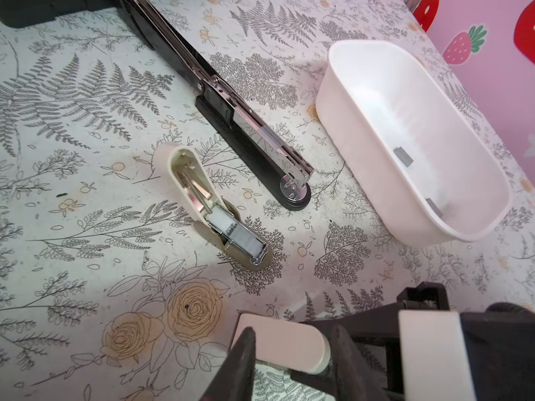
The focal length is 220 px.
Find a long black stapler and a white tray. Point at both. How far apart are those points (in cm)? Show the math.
Long black stapler: at (281, 164), depth ≈ 21.2 cm
White tray: at (383, 107), depth ≈ 34.8 cm
Difference across the image ≈ 18.6 cm
Depth difference = 34.8 - 21.2 = 13.6 cm
Straight-line distance = √(difference across the image² + depth difference²) = √(18.6² + 13.6²) = 23.0 cm
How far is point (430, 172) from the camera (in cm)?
32.4
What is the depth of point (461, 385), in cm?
6.9
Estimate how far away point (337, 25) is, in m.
0.413
